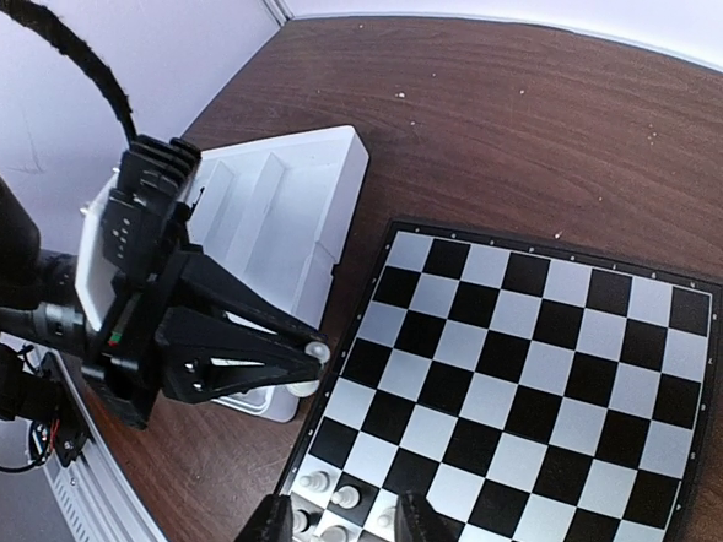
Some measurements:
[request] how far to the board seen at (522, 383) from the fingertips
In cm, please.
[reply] 19.8 centimeters.
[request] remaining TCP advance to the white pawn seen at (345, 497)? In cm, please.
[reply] 12.0 centimeters.
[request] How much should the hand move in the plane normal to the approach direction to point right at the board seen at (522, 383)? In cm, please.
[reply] Right: 11.9 centimeters / down: 6.9 centimeters.
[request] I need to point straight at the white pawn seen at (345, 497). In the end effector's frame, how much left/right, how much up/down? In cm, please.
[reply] Right: 0.4 centimeters / down: 14.7 centimeters.
